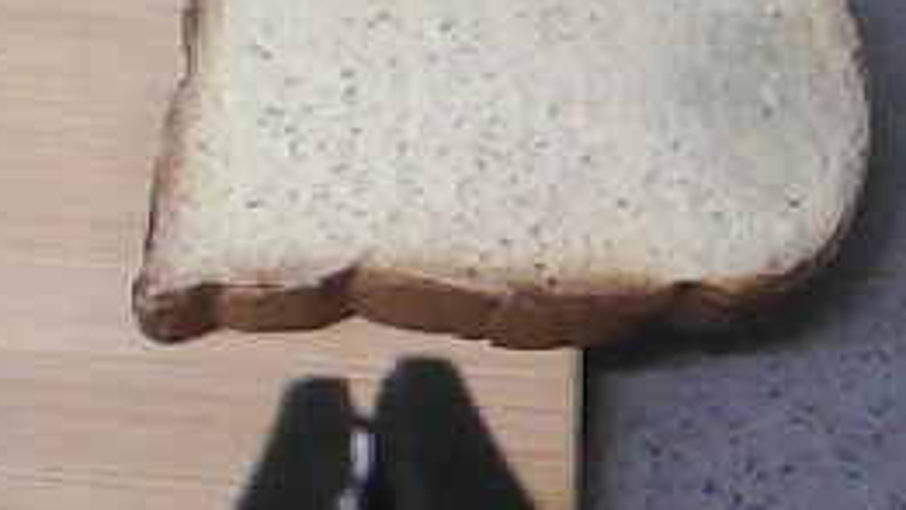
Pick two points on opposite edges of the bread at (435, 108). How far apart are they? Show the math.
Physical size ≈ 13.7 cm
Edge pixels: (175, 103), (869, 117)
Size in the image = √((869 − 175)² + (117 − 103)²) = 694 px
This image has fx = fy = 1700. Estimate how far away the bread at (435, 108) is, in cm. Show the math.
Depth = focal length × physical size / size in the image = 1700 × 13.7 / 694 = 33.6 cm
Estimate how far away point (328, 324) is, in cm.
33.1
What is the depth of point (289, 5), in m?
0.357
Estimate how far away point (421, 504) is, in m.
0.094
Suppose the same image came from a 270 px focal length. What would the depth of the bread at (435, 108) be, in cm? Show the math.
Depth = focal length × physical size / size in the image = 270 × 13.7 / 694 = 5.3 cm
